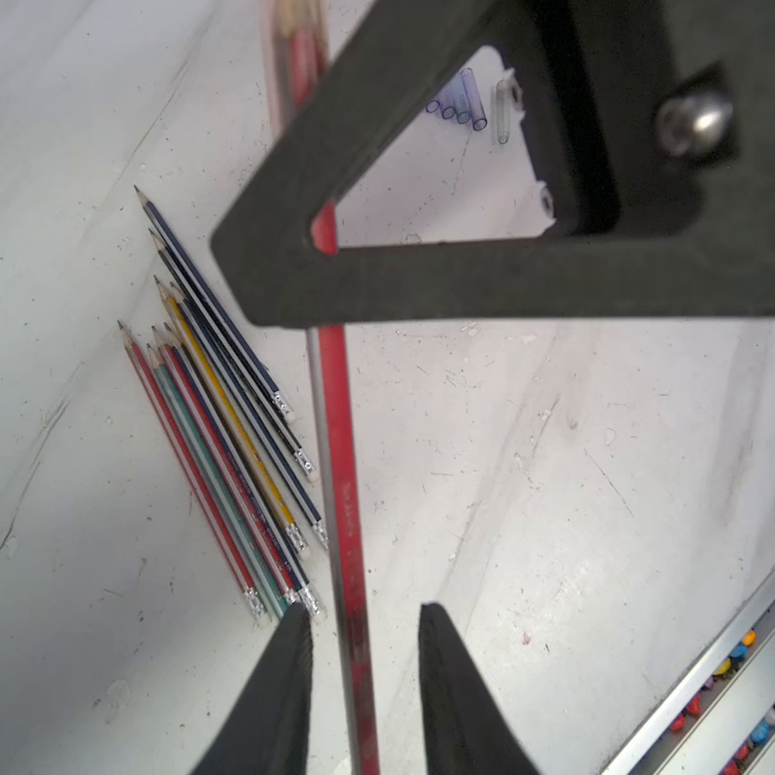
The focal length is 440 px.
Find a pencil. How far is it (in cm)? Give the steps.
Pixel: (241, 574)
Edge pixels: (120, 321), (263, 620)
Apparent size = sqrt((263 - 120)^2 + (620 - 321)^2) = 331 px
True size: about 18.6 cm
Depth = focal length * true size / apparent size = 440 * 18.6 / 331 = 24.7 cm
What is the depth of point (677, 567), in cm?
24.9
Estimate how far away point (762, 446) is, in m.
0.271
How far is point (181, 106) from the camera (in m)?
0.316
